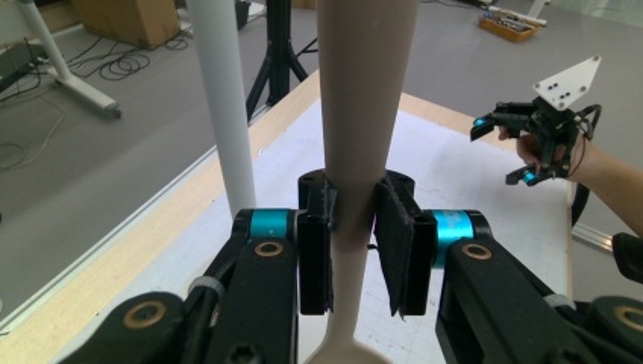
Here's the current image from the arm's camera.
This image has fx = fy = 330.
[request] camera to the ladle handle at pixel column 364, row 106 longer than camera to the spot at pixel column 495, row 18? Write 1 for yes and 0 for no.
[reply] 0
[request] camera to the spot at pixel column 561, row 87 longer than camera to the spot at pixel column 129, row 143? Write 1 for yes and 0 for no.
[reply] 0
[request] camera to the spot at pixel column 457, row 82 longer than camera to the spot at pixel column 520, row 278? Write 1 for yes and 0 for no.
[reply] 1
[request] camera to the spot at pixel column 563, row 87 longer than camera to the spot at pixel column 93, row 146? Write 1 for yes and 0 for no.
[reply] 0
